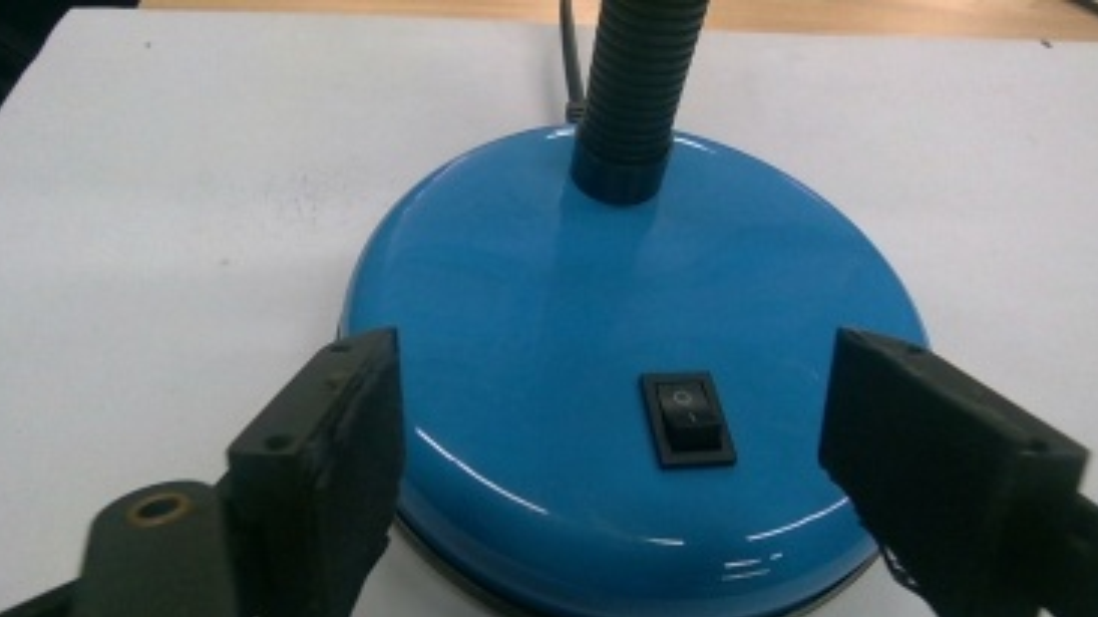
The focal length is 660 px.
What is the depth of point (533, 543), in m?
0.119
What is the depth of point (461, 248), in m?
0.153
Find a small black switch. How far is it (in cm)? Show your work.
Pixel: (681, 401)
Edges: (651, 427), (721, 410)
Size in pixels = √((721 - 651)² + (427 - 410)²) = 72 px
Real size ≈ 1.5 cm
Distance = focal length × real size / size in pixels = 660 × 1.5 / 72 = 13.8 cm
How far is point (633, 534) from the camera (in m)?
0.118
